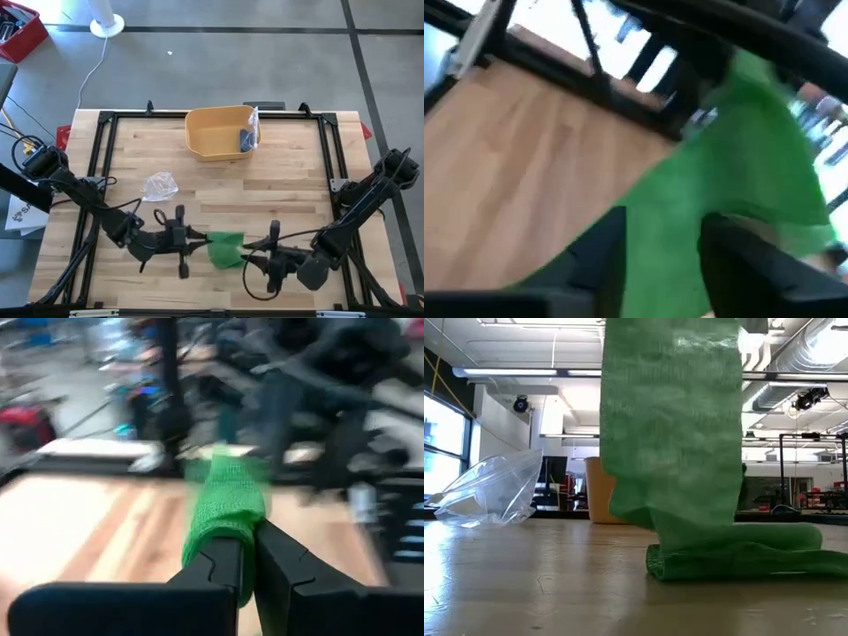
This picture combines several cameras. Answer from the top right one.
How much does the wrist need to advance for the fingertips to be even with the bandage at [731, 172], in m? Approximately 0.007 m.
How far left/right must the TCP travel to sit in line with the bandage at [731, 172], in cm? Right: 2.2 cm.
